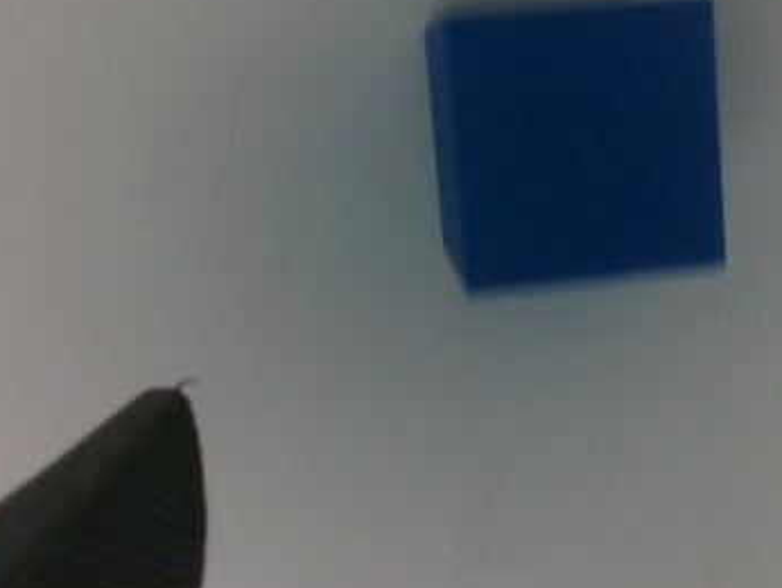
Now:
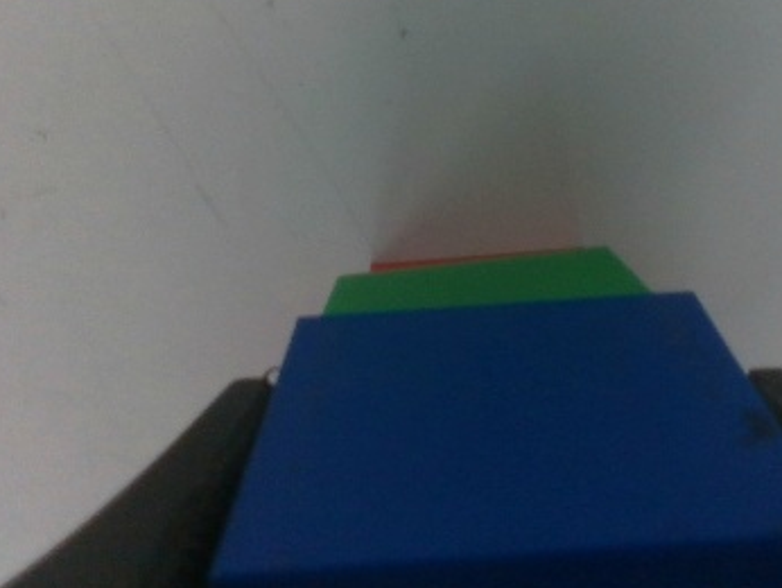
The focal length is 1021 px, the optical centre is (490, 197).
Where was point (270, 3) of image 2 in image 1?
out of view
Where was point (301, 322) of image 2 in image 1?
moved
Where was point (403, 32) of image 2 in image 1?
out of view
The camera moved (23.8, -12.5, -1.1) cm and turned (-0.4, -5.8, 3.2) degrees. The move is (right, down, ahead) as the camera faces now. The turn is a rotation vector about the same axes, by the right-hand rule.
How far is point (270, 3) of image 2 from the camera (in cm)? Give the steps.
In image 1: out of view, so can't triangulate
Depth ≈ 22.8 cm
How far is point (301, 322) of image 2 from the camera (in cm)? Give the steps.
In image 1: it moved, so can't triangulate
Depth ≈ 14.1 cm
